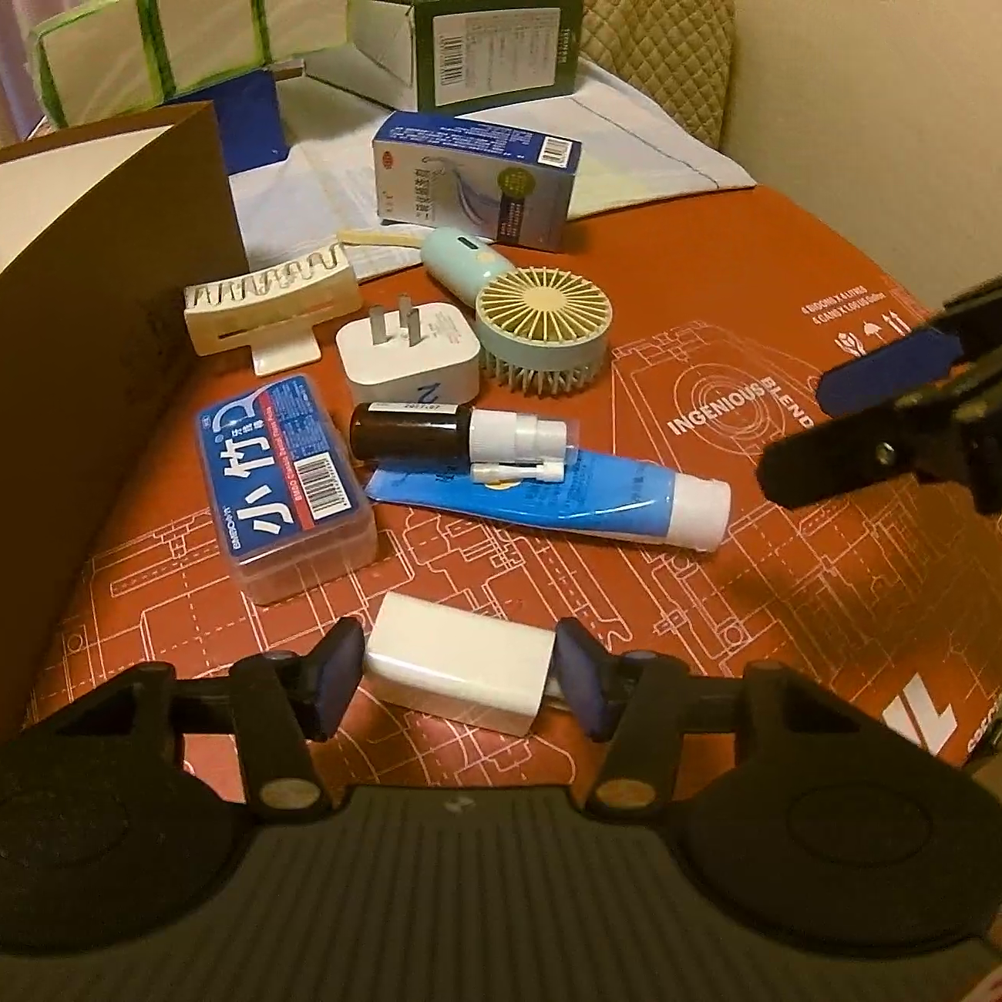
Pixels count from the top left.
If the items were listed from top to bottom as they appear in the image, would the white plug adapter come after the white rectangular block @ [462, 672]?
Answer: No.
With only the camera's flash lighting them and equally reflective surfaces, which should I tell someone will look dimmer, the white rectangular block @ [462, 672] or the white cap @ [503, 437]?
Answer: The white cap.
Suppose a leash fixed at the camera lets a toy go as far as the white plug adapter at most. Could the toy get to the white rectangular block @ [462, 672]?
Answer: Yes.
